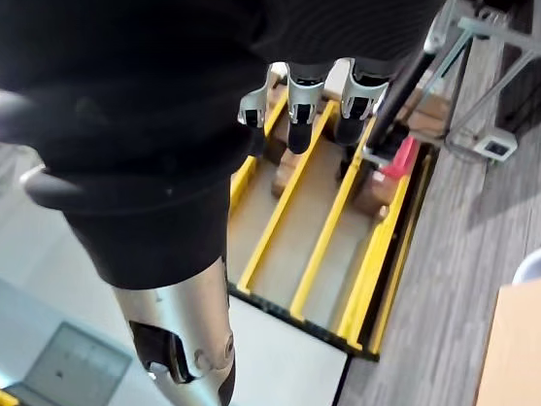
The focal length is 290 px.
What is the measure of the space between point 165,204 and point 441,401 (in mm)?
1434

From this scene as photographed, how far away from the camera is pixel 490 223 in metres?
1.338

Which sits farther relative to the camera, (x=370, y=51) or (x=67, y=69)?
(x=370, y=51)

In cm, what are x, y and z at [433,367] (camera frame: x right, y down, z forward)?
(68.7, 69.6, 125.2)

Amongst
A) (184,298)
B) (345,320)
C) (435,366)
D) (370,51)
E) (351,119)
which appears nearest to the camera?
(370,51)

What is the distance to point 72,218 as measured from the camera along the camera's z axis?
3.93 inches

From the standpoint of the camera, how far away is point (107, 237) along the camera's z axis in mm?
102

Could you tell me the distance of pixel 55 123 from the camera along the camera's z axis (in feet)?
0.159

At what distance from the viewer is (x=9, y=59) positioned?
0.043m

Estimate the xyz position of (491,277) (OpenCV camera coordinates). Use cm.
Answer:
(85.6, 28.9, 117.5)

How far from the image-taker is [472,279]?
50.43 inches

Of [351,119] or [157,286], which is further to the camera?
[351,119]

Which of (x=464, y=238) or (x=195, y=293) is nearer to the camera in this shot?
(x=195, y=293)

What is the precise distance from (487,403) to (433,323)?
4.226ft

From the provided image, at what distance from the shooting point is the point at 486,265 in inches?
49.09

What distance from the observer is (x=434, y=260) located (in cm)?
165.8

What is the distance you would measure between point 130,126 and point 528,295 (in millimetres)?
409

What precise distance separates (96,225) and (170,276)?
34 mm

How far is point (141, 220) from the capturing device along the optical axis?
9.9 cm

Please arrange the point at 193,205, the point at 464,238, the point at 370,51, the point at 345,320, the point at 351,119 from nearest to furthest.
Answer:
1. the point at 370,51
2. the point at 193,205
3. the point at 351,119
4. the point at 464,238
5. the point at 345,320

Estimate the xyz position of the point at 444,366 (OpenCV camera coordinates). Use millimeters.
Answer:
(694, 656, 1187)

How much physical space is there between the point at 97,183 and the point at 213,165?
3.4cm

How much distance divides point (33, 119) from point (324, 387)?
7.804ft
